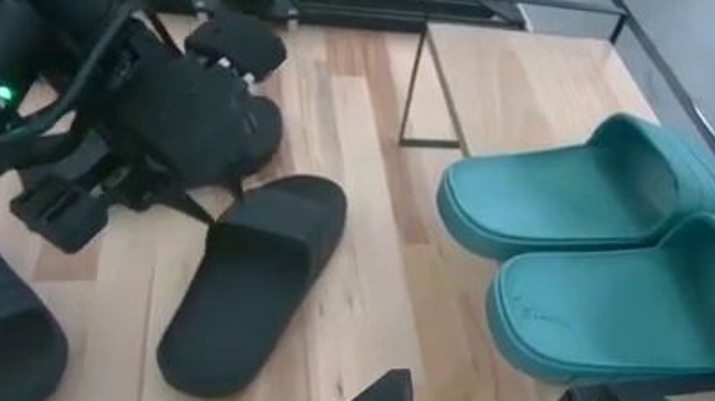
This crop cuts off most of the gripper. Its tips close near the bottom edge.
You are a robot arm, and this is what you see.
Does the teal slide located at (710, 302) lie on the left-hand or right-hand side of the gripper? right
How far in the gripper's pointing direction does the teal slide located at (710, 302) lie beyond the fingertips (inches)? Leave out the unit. 9.6
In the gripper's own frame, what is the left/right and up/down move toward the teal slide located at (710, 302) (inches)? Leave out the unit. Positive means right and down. (6.1, 3.2)
